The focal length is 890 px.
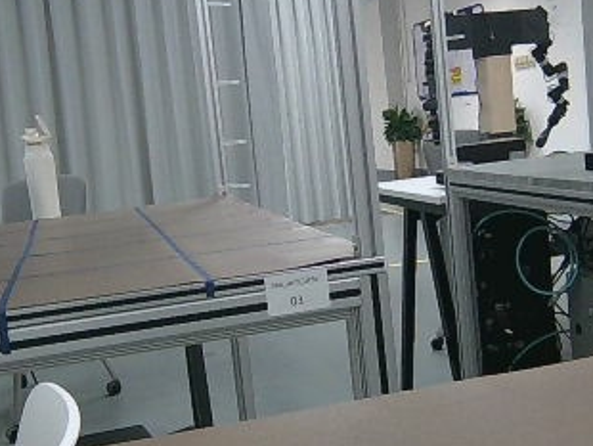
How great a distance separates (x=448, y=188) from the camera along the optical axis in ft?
7.885

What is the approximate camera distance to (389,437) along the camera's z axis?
0.437m

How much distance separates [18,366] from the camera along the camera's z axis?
103.7cm

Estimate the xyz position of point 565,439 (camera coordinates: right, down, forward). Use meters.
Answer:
(0.125, 0.101, 0.413)

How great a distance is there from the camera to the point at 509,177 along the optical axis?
208.3 cm

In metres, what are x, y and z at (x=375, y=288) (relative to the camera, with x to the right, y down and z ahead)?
(0.101, 0.083, 1.132)

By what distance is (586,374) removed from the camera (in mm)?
496

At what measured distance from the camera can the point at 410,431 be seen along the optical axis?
44.3 centimetres

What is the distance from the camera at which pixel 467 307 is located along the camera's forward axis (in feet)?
7.984

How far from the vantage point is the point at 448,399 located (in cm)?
47.9

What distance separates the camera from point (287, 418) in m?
0.476
